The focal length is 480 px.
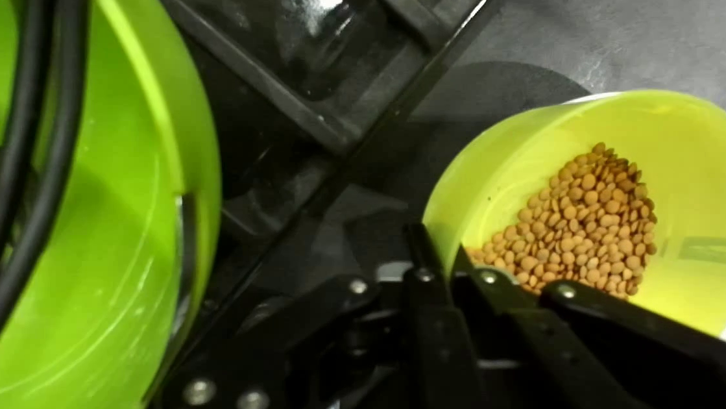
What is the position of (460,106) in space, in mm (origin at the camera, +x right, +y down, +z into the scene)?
(60, -60, 295)

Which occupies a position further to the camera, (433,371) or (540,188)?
(540,188)

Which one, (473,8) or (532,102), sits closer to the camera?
(473,8)

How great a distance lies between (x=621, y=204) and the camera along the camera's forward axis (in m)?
0.201

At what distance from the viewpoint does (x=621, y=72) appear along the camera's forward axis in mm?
283

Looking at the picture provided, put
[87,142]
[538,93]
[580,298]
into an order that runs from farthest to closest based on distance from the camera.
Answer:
[538,93] → [87,142] → [580,298]

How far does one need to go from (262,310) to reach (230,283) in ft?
0.315

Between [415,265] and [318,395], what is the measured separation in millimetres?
50

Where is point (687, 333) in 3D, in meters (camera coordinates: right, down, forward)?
(0.071, 0.028, 0.107)

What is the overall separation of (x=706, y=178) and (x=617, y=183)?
1.19 inches

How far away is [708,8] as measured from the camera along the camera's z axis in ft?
0.891

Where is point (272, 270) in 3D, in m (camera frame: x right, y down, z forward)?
(-0.064, 0.047, 0.337)

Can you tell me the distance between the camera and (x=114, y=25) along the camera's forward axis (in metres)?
0.094

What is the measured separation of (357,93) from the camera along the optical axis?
20.9cm

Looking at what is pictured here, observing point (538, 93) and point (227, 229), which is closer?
point (227, 229)

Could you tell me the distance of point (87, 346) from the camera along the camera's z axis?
163mm

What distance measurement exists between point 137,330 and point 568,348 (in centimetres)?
13.1

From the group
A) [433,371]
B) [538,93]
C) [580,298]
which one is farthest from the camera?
[538,93]

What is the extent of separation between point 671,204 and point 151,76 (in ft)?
0.641

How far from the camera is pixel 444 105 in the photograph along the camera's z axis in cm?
29.6

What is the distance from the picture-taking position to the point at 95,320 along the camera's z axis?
0.170 meters

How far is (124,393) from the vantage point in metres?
0.137

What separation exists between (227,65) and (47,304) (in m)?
0.116
